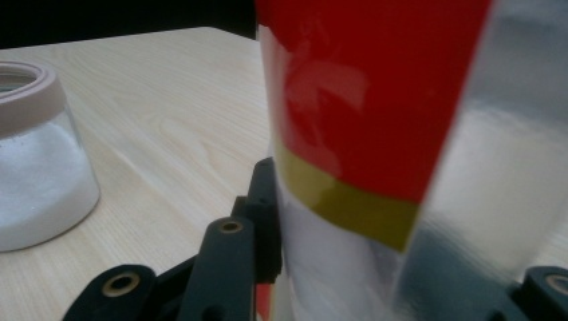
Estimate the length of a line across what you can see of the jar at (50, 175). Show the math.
True span: about 10.3 cm
Endpoints: (50, 70), (50, 238)
Span in the image = 238 - 70 = 168 px
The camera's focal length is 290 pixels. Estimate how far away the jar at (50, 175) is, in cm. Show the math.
Distance = focal length * true span / span in the image = 290 * 10.3 / 168 = 17.8 cm
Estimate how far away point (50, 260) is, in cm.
17.4
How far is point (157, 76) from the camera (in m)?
0.42
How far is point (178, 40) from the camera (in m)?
0.58
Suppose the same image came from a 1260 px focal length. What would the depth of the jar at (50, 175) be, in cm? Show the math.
Distance = focal length * true span / span in the image = 1260 * 10.3 / 168 = 77.2 cm
